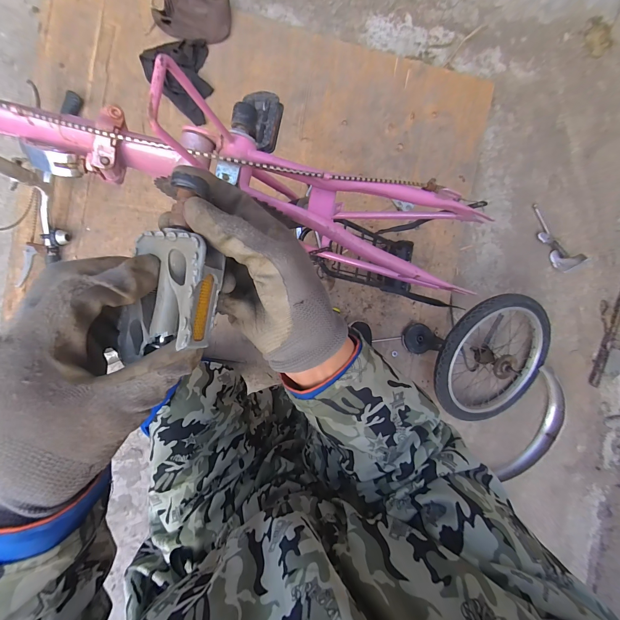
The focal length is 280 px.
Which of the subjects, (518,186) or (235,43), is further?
(518,186)

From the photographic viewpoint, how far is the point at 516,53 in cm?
88.0

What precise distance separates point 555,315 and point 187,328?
1303 millimetres

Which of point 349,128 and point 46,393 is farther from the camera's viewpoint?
point 349,128

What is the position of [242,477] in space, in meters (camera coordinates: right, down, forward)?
(-0.113, 0.280, 0.467)

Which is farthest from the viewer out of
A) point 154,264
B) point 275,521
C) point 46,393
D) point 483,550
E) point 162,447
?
point 162,447

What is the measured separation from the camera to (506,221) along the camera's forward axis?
947 mm

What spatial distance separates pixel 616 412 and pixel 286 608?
1.530m

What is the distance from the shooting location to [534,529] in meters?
1.043

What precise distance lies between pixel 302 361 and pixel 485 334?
89.2 centimetres

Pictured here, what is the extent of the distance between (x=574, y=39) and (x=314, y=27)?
815 millimetres

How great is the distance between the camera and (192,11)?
74.2 cm

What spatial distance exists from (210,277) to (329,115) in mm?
863

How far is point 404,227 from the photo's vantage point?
0.693 m

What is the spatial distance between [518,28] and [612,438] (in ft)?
4.885

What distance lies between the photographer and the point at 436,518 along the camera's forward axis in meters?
0.259

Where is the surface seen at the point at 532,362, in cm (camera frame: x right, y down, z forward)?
(75.7, 17.8, 95.2)

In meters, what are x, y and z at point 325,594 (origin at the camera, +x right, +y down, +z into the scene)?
(0.010, 0.184, 0.181)

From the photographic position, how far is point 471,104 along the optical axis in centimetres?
83.7

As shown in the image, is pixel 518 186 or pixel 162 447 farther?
pixel 518 186

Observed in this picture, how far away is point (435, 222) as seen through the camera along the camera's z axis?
2.979 feet

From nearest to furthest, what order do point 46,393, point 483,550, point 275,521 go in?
point 46,393 < point 483,550 < point 275,521

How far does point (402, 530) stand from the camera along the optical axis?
0.843 feet
